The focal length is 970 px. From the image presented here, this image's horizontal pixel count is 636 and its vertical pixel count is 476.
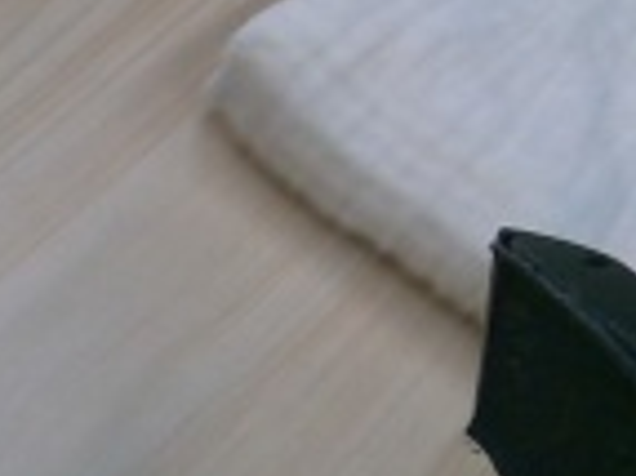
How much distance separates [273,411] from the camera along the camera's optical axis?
18.1 cm

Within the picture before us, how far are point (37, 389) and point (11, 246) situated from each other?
0.030 m

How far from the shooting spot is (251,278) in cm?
19.5

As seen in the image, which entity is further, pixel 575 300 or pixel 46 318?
pixel 46 318

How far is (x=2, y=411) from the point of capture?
0.534 ft

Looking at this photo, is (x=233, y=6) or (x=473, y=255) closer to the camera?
(x=473, y=255)

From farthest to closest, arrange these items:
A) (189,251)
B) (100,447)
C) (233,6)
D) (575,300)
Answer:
1. (233,6)
2. (189,251)
3. (100,447)
4. (575,300)

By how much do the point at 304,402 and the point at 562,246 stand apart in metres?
0.091

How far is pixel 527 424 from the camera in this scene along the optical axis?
0.318 feet

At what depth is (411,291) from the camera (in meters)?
0.206

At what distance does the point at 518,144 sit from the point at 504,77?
0.016m

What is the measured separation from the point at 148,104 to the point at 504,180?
0.076 metres

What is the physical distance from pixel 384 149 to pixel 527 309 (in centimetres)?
11.1

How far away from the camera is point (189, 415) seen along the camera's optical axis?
0.175 m

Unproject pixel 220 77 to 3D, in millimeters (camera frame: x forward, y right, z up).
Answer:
(206, -21, 34)

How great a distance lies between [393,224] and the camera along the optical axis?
20.6 centimetres

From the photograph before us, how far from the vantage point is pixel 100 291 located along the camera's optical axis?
0.595 feet

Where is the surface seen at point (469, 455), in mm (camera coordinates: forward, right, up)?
(190, 27, -41)

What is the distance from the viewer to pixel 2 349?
16.9 centimetres

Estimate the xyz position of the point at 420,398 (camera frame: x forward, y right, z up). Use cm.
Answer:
(19.3, 1.8, -3.1)

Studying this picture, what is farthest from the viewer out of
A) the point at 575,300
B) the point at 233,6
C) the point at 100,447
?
the point at 233,6
